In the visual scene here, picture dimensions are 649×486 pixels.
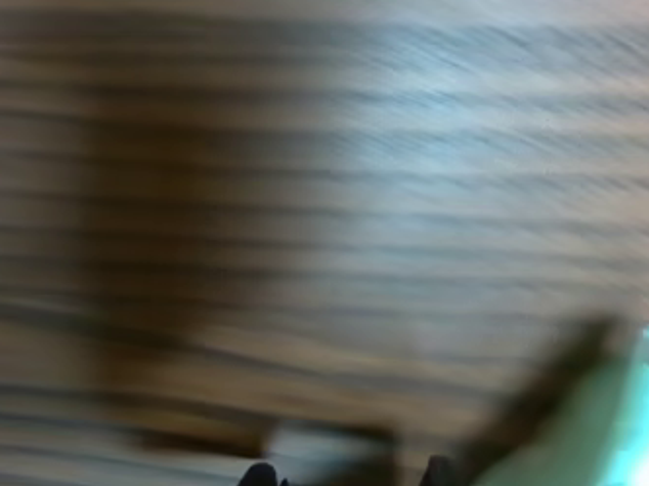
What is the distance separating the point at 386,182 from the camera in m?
0.100

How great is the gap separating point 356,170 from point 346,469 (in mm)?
51

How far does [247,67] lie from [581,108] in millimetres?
53

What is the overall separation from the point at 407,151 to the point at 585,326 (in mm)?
43

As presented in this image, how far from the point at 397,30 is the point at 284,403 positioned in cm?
6.2

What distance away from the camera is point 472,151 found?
0.101 metres

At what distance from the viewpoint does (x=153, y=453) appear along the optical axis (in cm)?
10.4

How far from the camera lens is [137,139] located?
0.096 meters

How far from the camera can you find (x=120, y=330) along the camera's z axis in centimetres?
10.1

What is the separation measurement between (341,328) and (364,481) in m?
0.028

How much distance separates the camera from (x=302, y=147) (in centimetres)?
9.9

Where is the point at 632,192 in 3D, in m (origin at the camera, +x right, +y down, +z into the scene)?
(0.051, -0.008, 0.104)

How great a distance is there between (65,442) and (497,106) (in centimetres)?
8.8

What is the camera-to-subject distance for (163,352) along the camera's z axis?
0.333 ft

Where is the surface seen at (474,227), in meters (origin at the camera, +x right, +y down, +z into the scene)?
(0.024, -0.002, 0.103)

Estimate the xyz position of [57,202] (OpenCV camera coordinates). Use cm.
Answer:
(-4.0, -0.6, 9.7)

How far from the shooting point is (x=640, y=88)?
102 millimetres

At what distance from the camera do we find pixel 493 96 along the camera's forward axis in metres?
0.100
